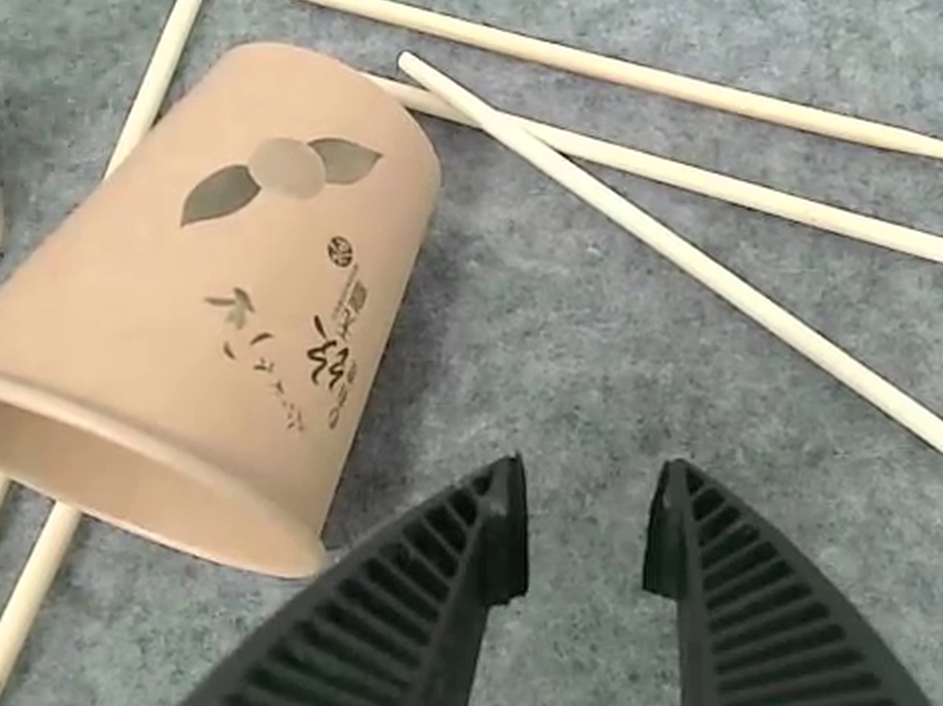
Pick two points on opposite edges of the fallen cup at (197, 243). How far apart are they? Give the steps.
Real span ≈ 9.7 cm
Edge pixels: (111, 522), (260, 44)
Span in pixels = √((260 - 111)² + (522 - 44)²) = 501 px
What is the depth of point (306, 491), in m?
0.15
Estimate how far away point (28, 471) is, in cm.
16.7
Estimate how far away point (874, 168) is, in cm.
22.1
